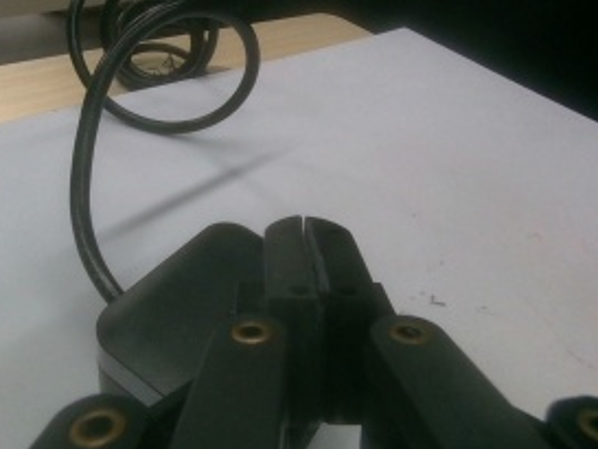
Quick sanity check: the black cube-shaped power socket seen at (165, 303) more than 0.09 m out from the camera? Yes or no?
yes
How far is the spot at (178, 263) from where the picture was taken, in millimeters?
About 132 mm from the camera.
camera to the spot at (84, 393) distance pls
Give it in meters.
Roughly 0.154 m from the viewpoint.
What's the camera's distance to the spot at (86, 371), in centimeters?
I'd say 16.0 cm.
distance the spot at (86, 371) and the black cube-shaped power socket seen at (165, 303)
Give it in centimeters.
6.4 cm
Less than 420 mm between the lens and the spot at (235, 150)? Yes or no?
yes
